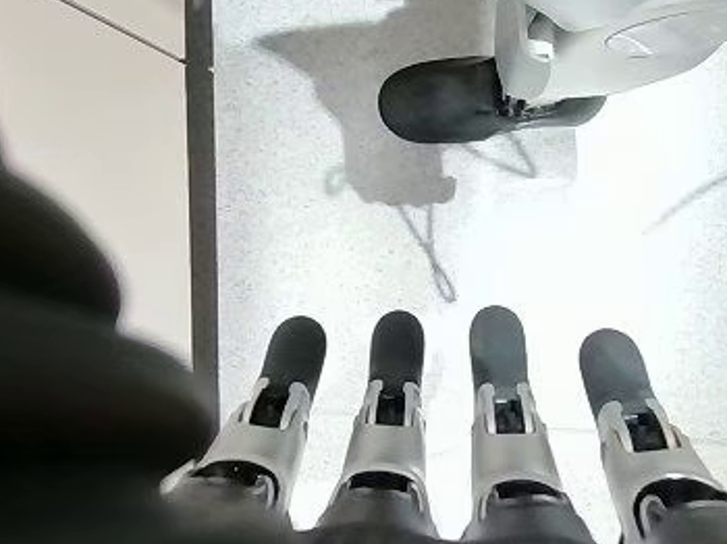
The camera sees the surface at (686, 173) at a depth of 51.0 cm.
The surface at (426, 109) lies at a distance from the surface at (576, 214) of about 15.6 cm.
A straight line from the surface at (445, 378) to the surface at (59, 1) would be 40.0 cm long.
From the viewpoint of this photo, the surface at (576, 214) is 53.0 cm away.
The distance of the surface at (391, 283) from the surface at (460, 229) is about 7.9 cm.
